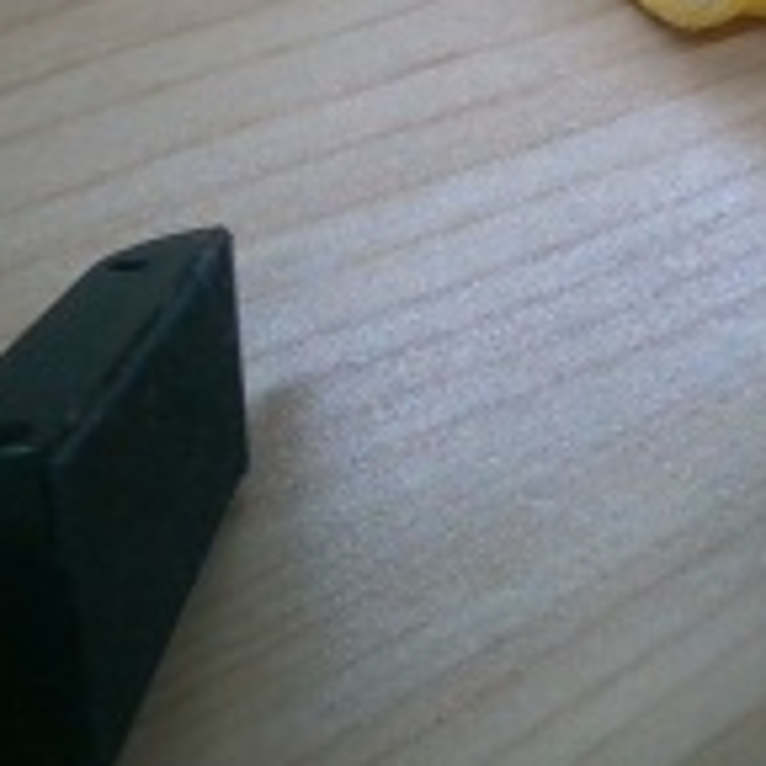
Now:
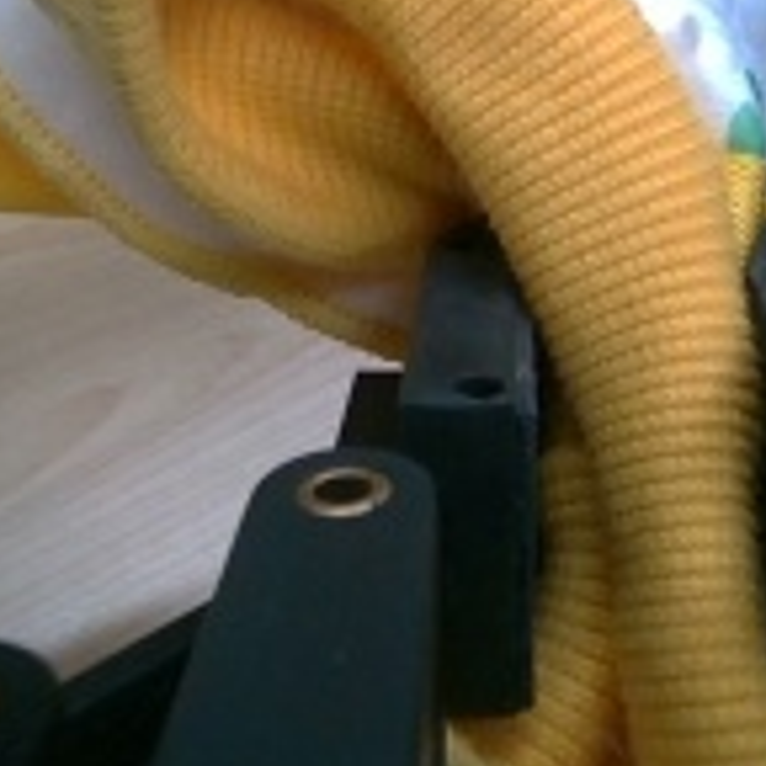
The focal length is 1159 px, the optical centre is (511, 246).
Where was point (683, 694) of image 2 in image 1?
out of view
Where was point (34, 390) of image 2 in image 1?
out of view
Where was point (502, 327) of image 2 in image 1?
on the gripper
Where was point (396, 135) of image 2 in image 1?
out of view
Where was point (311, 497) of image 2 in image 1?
on the gripper
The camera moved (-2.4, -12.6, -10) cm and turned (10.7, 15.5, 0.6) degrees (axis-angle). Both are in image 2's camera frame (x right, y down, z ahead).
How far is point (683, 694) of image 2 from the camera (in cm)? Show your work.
In image 1: out of view, so can't triangulate
Estimated depth ≈ 8.1 cm
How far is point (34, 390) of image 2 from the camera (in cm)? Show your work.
In image 1: out of view, so can't triangulate
Estimated depth ≈ 27.6 cm
